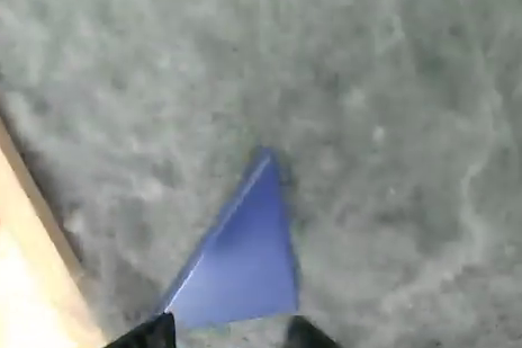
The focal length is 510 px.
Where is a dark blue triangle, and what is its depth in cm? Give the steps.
Location: (240, 265)
Edge pixels: (210, 227), (298, 285)
Size in the image = sqrt((298 - 210)^2 + (285 - 227)^2) = 105 px
Actual size ≈ 3.1 cm
Distance = focal length * actual size / size in the image = 510 * 3.1 / 105 = 15.1 cm
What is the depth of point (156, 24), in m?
0.13
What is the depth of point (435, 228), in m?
0.14
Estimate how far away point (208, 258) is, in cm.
14.8
